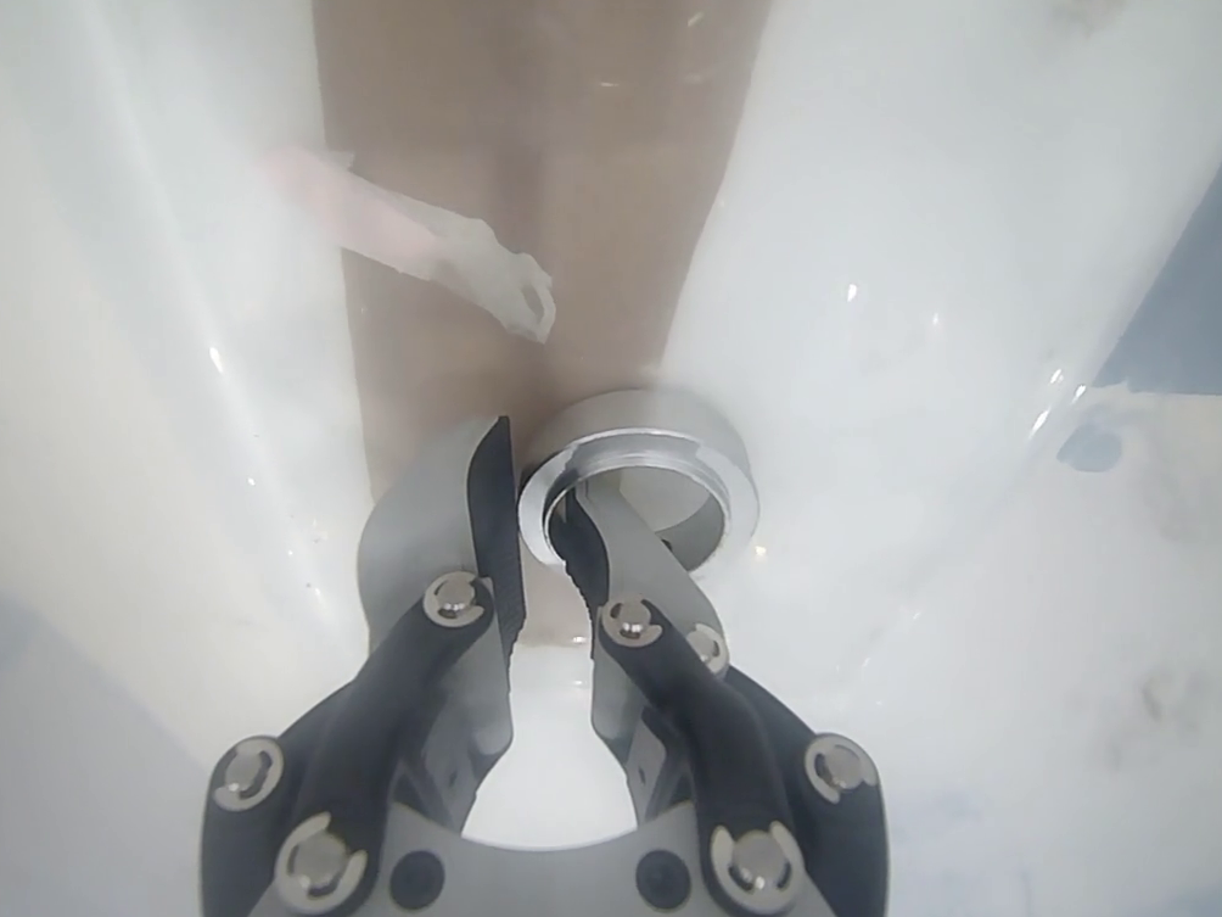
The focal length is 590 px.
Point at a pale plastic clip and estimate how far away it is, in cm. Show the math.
Location: (442, 247)
Endpoints: (263, 159), (555, 306)
Size in pixels = √((555 - 263)² + (306 - 159)²) = 327 px
Real size ≈ 5.4 cm
Distance = focal length × real size / size in pixels = 590 × 5.4 / 327 = 9.7 cm
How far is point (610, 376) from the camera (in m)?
0.118
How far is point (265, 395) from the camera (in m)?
0.125
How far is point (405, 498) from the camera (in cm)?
11.0
